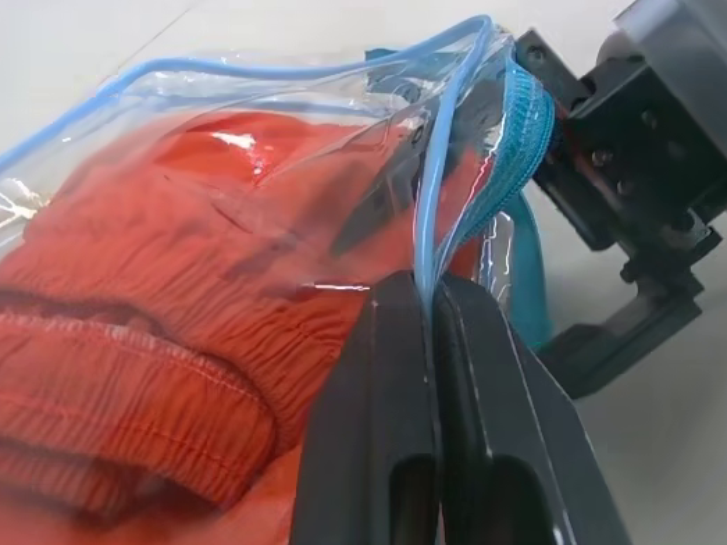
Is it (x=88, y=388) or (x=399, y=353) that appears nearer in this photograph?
(x=399, y=353)

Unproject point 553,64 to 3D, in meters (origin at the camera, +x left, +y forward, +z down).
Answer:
(-0.049, 0.138, -0.054)

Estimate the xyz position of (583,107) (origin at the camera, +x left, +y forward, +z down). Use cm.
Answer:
(-5.3, 12.8, -4.0)

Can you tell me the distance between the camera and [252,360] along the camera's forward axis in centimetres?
10.5

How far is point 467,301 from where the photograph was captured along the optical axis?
0.078 meters

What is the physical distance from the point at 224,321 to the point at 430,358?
51mm

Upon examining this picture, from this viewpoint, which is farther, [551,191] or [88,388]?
[551,191]

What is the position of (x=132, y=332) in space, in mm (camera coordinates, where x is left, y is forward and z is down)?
(44, 106, 12)

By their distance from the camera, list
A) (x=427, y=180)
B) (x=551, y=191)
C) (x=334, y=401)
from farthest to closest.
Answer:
(x=551, y=191)
(x=427, y=180)
(x=334, y=401)

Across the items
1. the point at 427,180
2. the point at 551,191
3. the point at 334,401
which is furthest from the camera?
the point at 551,191

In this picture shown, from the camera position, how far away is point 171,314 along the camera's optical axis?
0.108m

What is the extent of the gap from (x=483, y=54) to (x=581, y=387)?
88 millimetres

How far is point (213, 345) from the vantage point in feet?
0.343

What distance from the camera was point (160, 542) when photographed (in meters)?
0.103

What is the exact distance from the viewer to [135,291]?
0.358 ft

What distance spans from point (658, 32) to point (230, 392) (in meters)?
0.112

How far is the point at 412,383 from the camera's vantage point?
0.210 ft

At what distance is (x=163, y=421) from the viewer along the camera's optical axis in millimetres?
100

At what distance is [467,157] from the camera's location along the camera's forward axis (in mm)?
105

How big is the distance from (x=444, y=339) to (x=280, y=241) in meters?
0.059

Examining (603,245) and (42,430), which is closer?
(42,430)

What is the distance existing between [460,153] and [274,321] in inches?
1.93

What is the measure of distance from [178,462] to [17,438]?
0.100 feet
